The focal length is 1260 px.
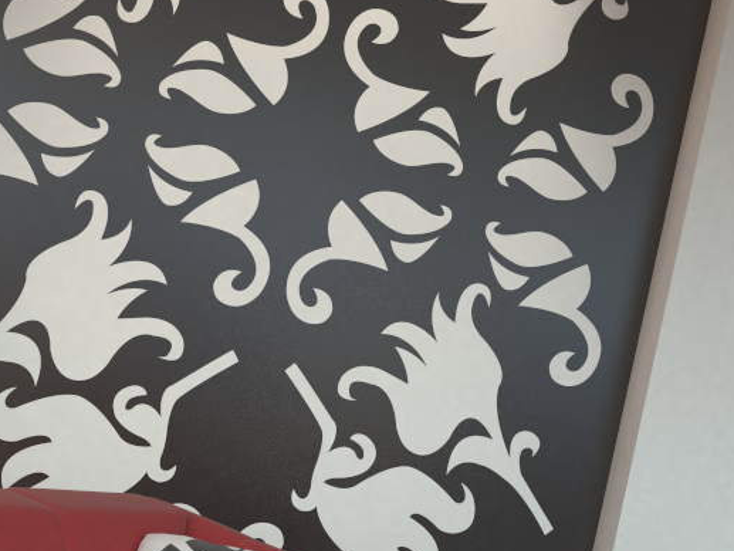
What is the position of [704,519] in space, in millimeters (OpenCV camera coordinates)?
(1065, 768, 3898)

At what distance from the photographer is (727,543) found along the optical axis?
12.8 ft

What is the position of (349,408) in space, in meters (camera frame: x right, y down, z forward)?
(-0.05, 0.42, 4.00)

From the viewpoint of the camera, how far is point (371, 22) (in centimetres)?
408

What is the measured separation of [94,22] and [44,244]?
709 mm

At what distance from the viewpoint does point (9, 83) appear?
13.0ft

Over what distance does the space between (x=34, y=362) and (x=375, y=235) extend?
112 centimetres

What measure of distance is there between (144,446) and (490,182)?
54.3 inches

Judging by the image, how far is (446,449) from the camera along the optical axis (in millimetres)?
4027

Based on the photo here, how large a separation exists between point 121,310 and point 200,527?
3.78 ft

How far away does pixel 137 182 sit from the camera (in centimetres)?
397

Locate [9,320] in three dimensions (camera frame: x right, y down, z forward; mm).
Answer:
(-1087, 137, 3912)

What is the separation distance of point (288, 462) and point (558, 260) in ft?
3.57

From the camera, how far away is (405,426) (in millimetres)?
4020

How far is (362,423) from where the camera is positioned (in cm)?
401

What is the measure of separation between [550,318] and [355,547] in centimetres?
96

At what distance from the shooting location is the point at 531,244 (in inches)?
161

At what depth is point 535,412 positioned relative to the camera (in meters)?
4.06
